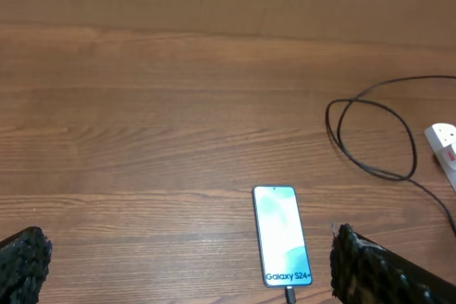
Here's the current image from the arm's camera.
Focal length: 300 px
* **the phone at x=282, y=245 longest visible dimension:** 0.156 meters
